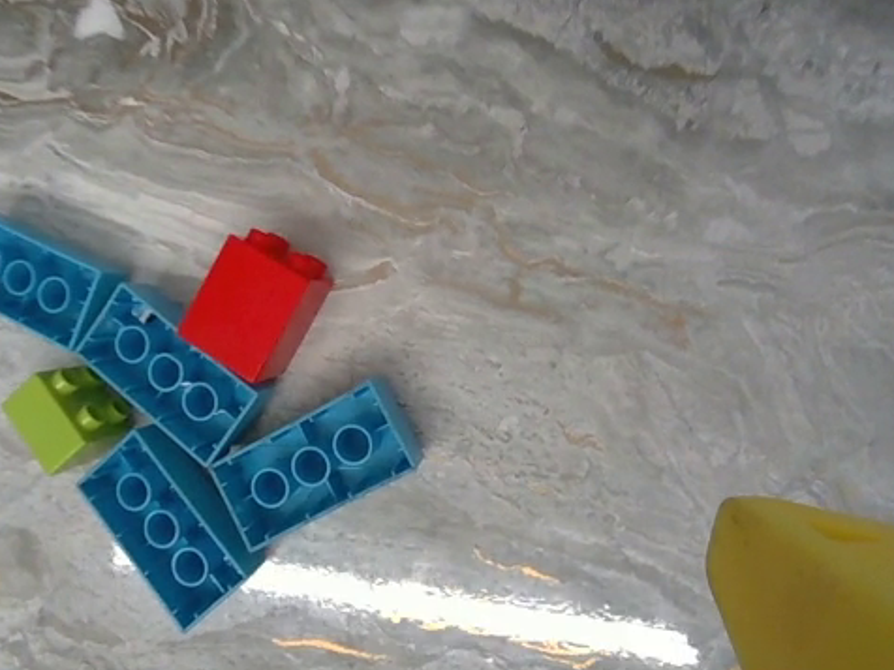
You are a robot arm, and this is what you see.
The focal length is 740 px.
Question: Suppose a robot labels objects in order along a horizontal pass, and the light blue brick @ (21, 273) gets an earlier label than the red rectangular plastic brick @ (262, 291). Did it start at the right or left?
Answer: Left

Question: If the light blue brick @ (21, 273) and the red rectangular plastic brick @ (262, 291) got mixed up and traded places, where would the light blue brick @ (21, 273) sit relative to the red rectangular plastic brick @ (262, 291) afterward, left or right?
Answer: Right

